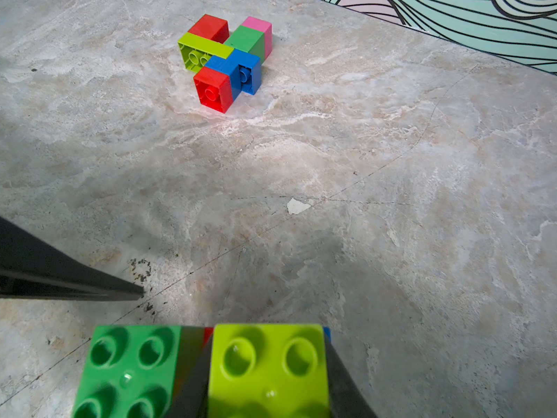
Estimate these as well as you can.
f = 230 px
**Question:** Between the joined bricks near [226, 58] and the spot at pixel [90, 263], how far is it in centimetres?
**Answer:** 22.6cm

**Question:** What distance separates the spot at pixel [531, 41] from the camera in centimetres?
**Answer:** 33.5cm

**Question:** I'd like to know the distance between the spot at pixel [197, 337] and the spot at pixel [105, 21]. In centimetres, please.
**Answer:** 43.5cm

